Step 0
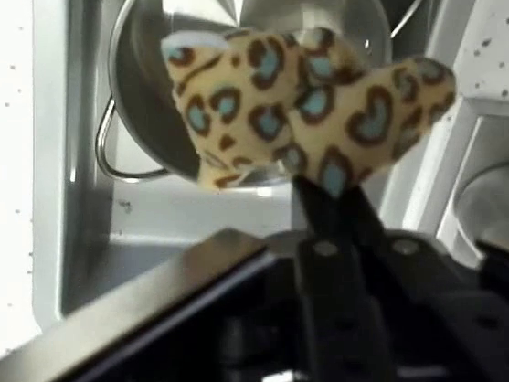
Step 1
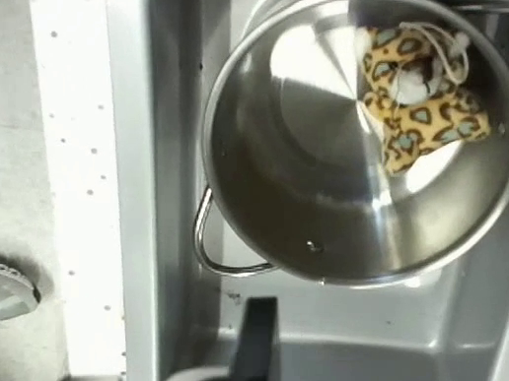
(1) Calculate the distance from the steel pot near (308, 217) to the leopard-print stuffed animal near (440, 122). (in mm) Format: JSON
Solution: {"value_mm": 69}
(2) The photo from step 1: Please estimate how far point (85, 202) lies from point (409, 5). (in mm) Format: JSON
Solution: {"value_mm": 141}
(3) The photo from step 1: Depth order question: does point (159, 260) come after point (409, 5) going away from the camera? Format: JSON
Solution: {"value": true}
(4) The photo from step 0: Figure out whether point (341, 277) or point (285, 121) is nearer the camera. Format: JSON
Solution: {"value": "point (341, 277)"}
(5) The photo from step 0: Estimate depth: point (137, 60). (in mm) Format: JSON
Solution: {"value_mm": 289}
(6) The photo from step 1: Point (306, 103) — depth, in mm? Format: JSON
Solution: {"value_mm": 292}
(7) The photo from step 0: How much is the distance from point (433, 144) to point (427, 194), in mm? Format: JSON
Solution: {"value_mm": 29}
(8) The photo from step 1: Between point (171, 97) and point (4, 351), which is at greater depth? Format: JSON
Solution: {"value": "point (4, 351)"}
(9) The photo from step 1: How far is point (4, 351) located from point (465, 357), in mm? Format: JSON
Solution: {"value_mm": 827}
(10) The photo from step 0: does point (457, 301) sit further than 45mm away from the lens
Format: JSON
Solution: {"value": true}
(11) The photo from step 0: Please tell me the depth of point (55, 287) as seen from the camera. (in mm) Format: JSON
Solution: {"value_mm": 321}
